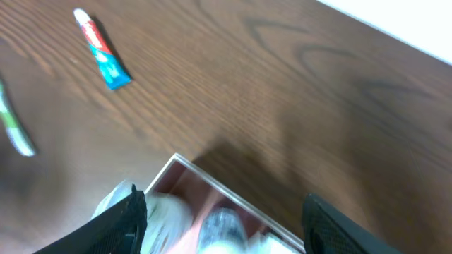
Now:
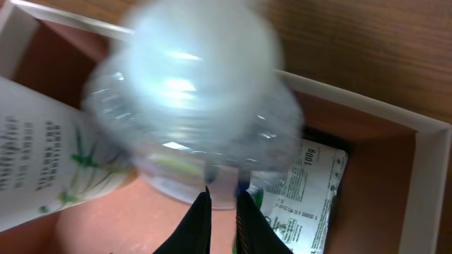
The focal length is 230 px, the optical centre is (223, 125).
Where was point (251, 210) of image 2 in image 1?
on the gripper
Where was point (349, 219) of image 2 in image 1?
out of view
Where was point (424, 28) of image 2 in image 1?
[384, 192]
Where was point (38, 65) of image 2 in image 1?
[169, 176]
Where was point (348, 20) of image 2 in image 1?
[338, 171]
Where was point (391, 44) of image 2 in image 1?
[361, 196]
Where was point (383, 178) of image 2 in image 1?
out of view
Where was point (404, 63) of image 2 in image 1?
[365, 211]
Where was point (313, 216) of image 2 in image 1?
out of view
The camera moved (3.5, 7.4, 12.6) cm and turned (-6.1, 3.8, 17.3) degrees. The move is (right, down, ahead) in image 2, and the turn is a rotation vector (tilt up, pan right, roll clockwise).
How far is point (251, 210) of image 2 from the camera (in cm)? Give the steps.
In image 1: it moves with the camera, so can't triangulate
Estimated depth ≈ 7.5 cm
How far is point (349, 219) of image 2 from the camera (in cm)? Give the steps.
In image 1: out of view, so can't triangulate
Estimated depth ≈ 13.2 cm
